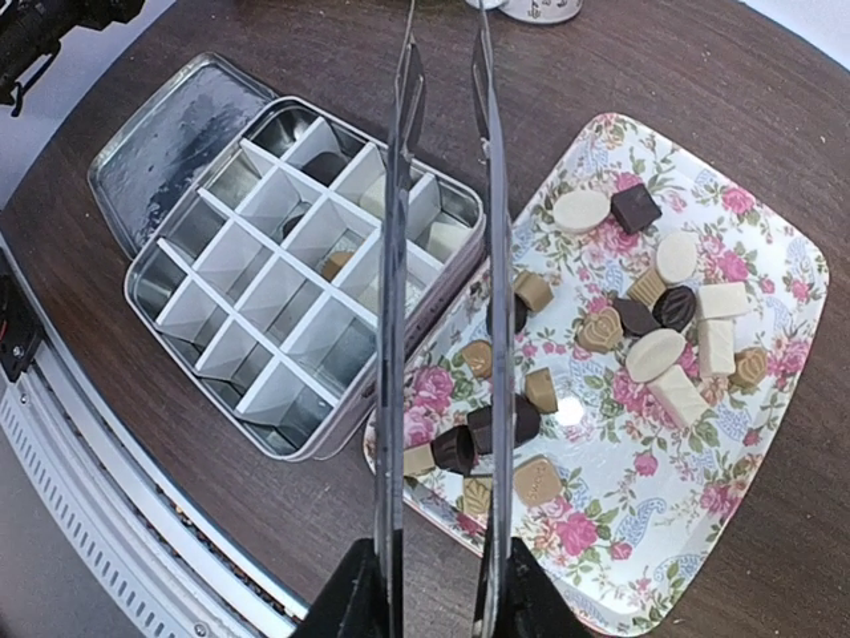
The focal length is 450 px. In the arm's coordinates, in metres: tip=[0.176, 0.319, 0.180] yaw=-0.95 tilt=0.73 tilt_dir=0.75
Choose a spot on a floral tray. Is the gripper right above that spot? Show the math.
Floral tray: pixel (654, 488)
Going straight down, the gripper lands at: (471, 498)
Gap right in the image: about 0.108 m
Gap up in the image: about -0.005 m, ignoring height (the point only appears above the landing spot because of the viewpoint)
Image right, in the arm's axes = (cos(yaw), sin(yaw)) = (cos(-0.95), sin(-0.95)) = (0.582, -0.813)
Image up, in the arm's axes = (-sin(yaw), cos(yaw)) = (0.813, 0.582)
Move = gap right * image right + gap up * image up = 0.108 * (0.582, -0.813) + (-0.005) * (0.813, 0.582) = (0.059, -0.091) m
Target = tip + move = (0.176, 0.319) + (0.059, -0.091) = (0.235, 0.228) m
Length of the move = sqrt(0.059^2 + (-0.091)^2) = 0.108 m
Lined up (within 0.02 m)? 0.108 >= 0.02, so no
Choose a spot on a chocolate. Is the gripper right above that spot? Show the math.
Chocolate: pixel (635, 209)
Going straight down, the gripper lands at: (471, 498)
Gap right in the image: about 0.114 m
Gap up in the image: about 0.166 m
Image right, in the arm's axes = (cos(yaw), sin(yaw)) = (cos(-0.95), sin(-0.95)) = (0.582, -0.813)
Image up, in the arm's axes = (-sin(yaw), cos(yaw)) = (0.813, 0.582)
Move = gap right * image right + gap up * image up = 0.114 * (0.582, -0.813) + 0.166 * (0.813, 0.582) = (0.201, 0.004) m
Target = tip + move = (0.176, 0.319) + (0.201, 0.004) = (0.377, 0.323) m
Length of the move = sqrt(0.201^2 + 0.004^2) = 0.201 m
Lined up (within 0.02 m)? 0.201 >= 0.02, so no
